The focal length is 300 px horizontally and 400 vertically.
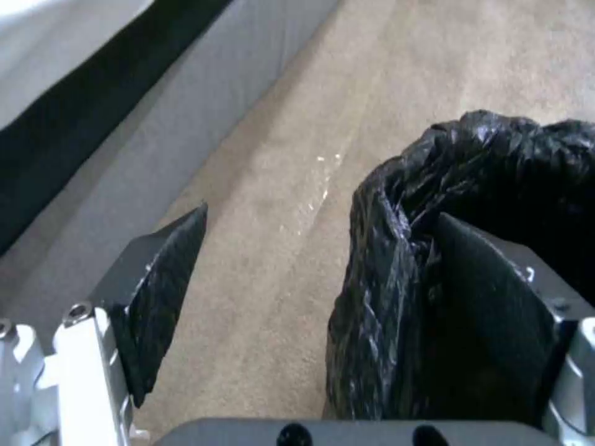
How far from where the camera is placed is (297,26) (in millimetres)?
598

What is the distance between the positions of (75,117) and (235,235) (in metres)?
0.250

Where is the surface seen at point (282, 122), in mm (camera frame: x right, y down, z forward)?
(-27, -142, 578)

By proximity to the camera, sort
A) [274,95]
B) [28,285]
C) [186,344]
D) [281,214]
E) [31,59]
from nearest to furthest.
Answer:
[31,59], [28,285], [186,344], [281,214], [274,95]

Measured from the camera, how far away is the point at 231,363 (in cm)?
39.3

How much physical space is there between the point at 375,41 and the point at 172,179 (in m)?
0.516

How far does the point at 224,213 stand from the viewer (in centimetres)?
49.0

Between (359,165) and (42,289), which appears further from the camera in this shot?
(359,165)

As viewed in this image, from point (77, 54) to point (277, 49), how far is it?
398mm

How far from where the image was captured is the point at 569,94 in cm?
61.4

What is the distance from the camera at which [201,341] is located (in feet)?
1.332

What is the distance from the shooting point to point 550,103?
604mm

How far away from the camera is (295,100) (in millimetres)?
606

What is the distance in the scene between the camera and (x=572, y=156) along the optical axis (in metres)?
0.179

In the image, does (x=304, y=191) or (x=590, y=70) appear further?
(x=590, y=70)

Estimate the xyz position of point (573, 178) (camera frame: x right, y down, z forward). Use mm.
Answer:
(167, -20, 180)

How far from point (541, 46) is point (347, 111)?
1.607ft

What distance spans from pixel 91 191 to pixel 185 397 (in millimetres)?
213

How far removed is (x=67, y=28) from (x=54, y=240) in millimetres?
181

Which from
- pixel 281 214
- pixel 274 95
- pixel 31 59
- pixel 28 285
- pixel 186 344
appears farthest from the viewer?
pixel 274 95

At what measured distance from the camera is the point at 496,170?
181 millimetres

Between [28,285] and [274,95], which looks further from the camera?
[274,95]

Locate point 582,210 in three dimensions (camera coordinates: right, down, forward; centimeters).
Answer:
(17.4, -0.5, 18.1)
